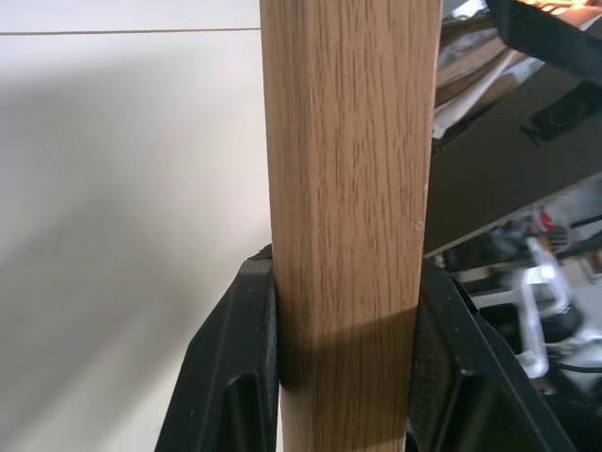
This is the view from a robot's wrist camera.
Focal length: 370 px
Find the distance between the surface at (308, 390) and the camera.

7.4 cm.

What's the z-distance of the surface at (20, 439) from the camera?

It's about 15.0 cm away.

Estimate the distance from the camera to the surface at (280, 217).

Roughly 7.0 cm from the viewpoint.

